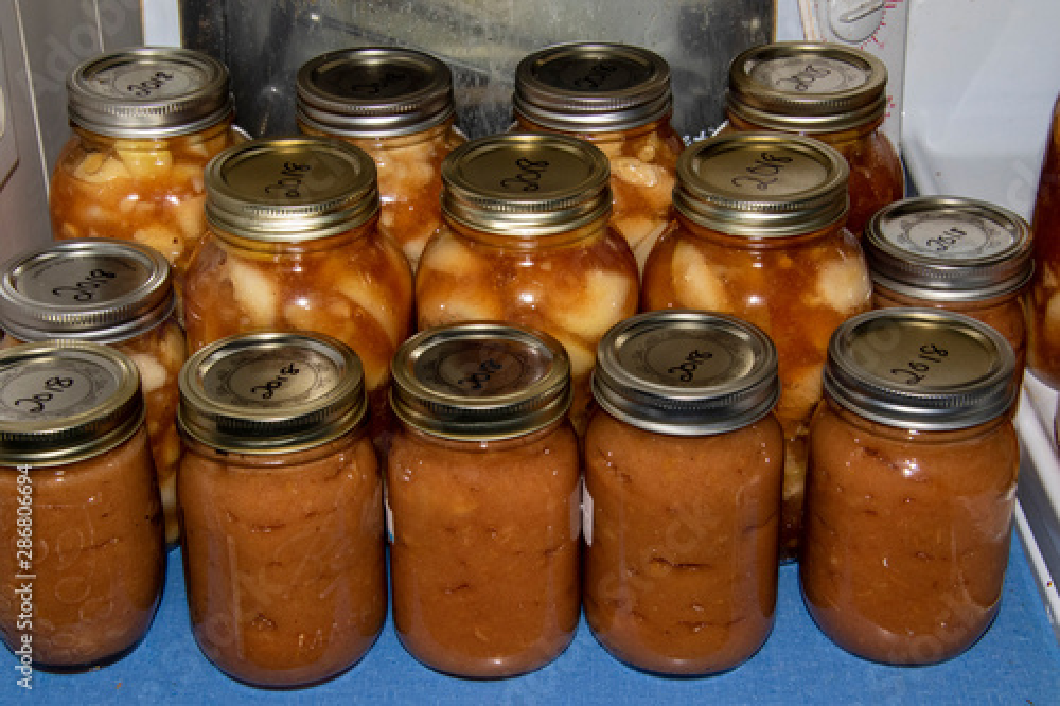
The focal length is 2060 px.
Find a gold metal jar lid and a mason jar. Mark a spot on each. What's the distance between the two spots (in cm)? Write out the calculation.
Gold metal jar lid: at (272, 393), depth ~ 78.6 cm
Mason jar: at (766, 266), depth ~ 82.9 cm
Offset across the image ~ 20.0 cm
Depth offset = 82.9 - 78.6 = 4.3 cm
Straight-line distance = sqrt(offset across the image**2 + depth offset**2) = sqrt(20.0**2 + 4.3**2) = 20.5 cm
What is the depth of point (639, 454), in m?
0.78
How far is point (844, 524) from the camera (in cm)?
80.5
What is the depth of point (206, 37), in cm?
101.0
